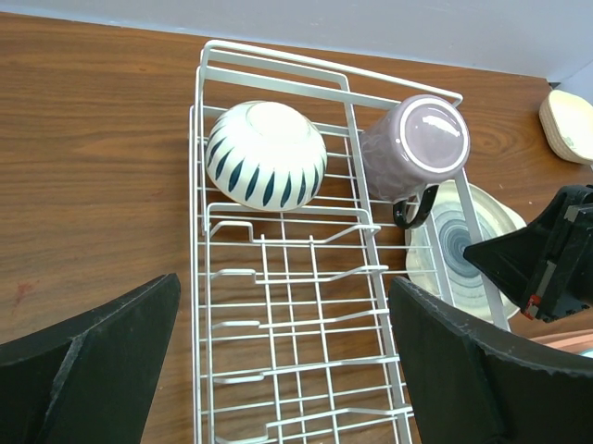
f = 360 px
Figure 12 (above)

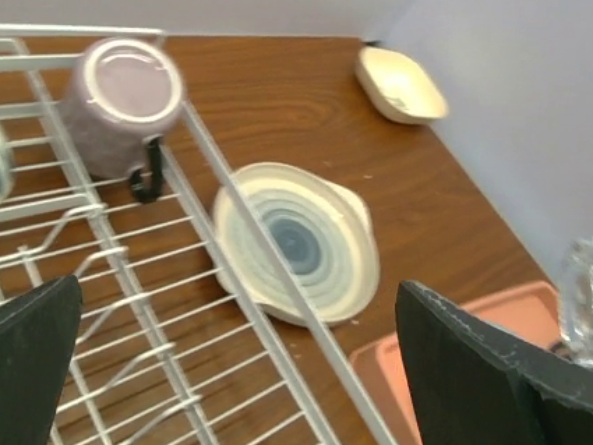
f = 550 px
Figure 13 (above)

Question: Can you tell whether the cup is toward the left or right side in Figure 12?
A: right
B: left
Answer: A

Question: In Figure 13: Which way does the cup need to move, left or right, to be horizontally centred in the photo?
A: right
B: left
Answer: A

